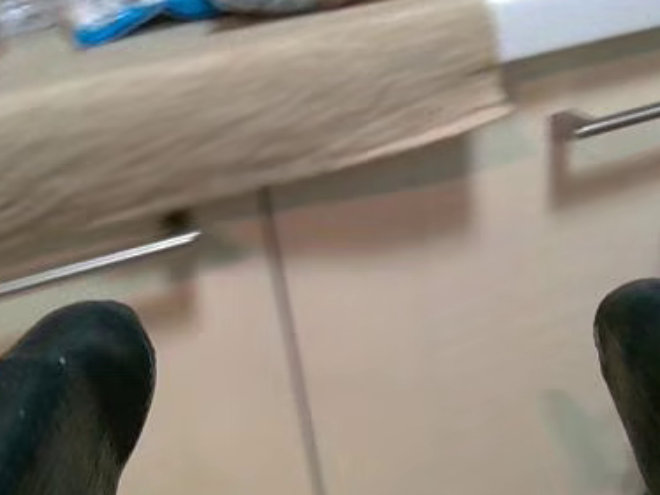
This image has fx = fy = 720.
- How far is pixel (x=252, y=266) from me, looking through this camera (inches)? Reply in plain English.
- Seen from the camera, pixel (x=252, y=266) lies at a depth of 16.1 in.
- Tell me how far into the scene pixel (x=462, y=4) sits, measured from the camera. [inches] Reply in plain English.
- The range from the camera to pixel (x=462, y=4) is 14.8 in.
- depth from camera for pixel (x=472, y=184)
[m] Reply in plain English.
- The z-distance from the camera to pixel (x=472, y=184) is 0.434 m.
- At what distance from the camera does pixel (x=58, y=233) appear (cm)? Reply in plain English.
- From where the picture was taken, pixel (x=58, y=233) is about 34.9 cm away.
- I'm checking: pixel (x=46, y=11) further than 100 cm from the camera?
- no
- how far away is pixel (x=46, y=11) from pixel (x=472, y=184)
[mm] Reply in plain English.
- The 3D distance between pixel (x=472, y=184) and pixel (x=46, y=11) comes to 293 mm.
